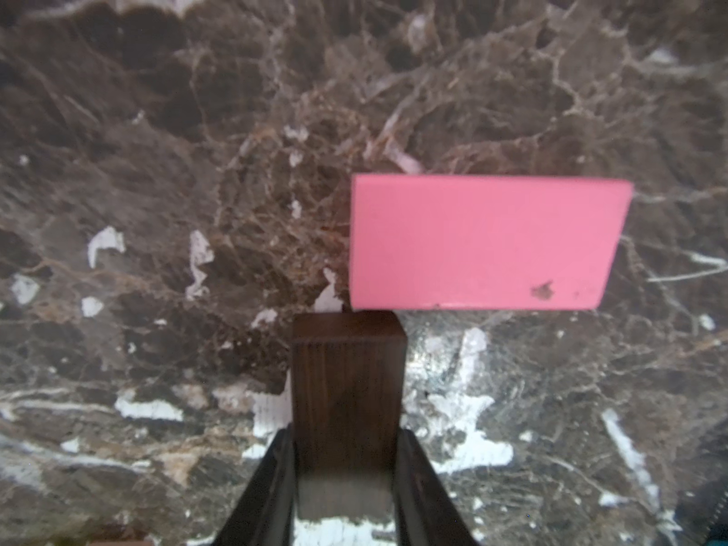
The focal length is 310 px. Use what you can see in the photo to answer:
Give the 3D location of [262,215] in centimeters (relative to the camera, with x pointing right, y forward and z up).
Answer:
(-2.4, 7.2, 1.3)

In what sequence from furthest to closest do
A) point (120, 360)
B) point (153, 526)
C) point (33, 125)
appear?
point (153, 526)
point (120, 360)
point (33, 125)

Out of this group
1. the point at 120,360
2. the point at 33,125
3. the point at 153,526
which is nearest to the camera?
the point at 33,125

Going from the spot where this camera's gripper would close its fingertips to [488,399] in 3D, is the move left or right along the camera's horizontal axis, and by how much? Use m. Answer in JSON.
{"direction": "right", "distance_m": 0.043}

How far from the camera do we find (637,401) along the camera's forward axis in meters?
0.098

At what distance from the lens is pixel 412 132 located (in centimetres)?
6.8

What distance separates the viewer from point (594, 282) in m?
0.066

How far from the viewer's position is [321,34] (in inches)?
2.39

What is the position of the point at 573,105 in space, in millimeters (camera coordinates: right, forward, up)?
(45, 69, 34)

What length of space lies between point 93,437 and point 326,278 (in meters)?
0.088

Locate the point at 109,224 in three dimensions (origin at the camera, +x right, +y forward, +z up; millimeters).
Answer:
(-61, 70, 11)

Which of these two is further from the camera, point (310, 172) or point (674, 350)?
point (674, 350)

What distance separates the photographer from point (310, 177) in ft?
0.228

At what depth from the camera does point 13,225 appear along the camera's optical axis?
6.8 centimetres

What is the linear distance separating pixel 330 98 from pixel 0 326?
0.103 m

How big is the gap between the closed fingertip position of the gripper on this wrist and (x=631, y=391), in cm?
8.7

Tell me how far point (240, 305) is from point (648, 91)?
10.4cm

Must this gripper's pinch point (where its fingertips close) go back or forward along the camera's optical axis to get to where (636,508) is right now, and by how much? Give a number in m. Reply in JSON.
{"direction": "forward", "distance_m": 0.019}

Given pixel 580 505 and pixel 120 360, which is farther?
pixel 580 505

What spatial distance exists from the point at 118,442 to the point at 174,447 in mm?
17

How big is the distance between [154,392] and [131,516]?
53 mm

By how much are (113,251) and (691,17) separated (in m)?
0.135

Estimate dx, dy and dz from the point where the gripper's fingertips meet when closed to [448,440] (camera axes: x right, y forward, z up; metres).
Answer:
(0.032, 0.003, 0.001)

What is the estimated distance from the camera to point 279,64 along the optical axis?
0.062m

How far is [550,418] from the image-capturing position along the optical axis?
0.321 feet

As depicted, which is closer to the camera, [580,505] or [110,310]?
[110,310]

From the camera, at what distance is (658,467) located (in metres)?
0.108
